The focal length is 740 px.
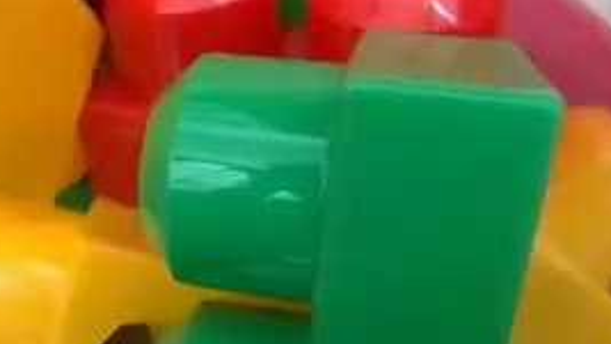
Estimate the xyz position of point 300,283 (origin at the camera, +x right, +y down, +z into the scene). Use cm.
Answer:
(-0.1, 1.2, 8.2)

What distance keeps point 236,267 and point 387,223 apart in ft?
0.061

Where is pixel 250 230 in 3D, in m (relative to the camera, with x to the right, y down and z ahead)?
(-0.006, 0.006, 0.080)

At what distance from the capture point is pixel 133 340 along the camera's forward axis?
3.67 inches

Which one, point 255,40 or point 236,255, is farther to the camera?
point 255,40

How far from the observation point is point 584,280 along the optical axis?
0.106m

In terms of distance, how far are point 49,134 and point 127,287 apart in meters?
0.025

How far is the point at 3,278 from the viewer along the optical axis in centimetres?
10.1

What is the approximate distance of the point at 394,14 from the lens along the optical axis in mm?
99

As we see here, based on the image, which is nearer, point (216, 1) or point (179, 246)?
point (179, 246)

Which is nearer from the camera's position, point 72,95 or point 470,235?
point 470,235

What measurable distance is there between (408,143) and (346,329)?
20 mm

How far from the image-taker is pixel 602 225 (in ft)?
0.359

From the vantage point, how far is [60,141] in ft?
0.351

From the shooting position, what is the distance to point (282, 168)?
7.8 cm

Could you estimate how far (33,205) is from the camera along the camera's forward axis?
107 mm

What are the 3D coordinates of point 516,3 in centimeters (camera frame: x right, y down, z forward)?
(2.9, -2.3, 11.0)

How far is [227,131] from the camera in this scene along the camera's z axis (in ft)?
0.259

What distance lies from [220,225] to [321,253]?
0.012m
